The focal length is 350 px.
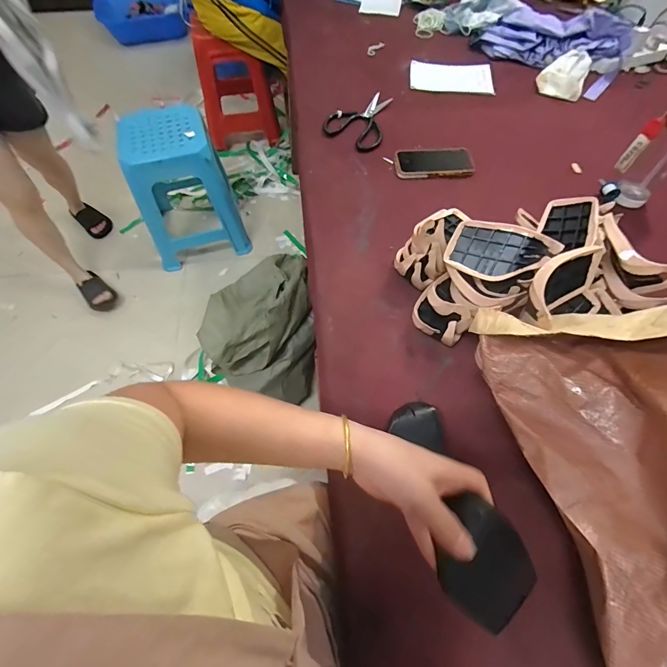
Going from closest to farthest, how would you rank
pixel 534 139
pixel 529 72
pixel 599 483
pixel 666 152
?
1. pixel 599 483
2. pixel 666 152
3. pixel 534 139
4. pixel 529 72

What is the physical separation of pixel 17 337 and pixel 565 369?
1671 millimetres

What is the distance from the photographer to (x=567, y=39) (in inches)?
35.77

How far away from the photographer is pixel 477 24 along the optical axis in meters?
1.024

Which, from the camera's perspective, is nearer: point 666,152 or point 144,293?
point 666,152

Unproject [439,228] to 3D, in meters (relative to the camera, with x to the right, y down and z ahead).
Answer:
(0.164, -0.163, 0.546)

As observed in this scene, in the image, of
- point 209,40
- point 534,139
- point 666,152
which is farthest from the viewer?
point 209,40

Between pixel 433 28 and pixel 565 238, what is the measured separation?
3.044ft

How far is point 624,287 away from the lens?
51.7cm

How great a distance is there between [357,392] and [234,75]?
1920mm

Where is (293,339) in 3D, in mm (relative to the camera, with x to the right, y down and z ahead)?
(-116, 19, 1033)

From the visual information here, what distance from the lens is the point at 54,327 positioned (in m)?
1.350

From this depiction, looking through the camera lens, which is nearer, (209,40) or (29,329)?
(29,329)

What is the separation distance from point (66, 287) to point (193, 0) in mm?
1211

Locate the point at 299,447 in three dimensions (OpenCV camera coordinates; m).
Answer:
(-0.029, 0.098, 0.301)

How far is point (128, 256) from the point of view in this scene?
1603mm

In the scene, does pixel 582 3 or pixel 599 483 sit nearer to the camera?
pixel 599 483

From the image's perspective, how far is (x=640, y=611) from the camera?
1.048ft

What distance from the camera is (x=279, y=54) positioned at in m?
1.499

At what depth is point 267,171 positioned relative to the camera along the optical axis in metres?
1.746

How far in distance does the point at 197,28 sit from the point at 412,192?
1499 millimetres

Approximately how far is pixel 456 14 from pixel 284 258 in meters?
0.885

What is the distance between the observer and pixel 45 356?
1.368m
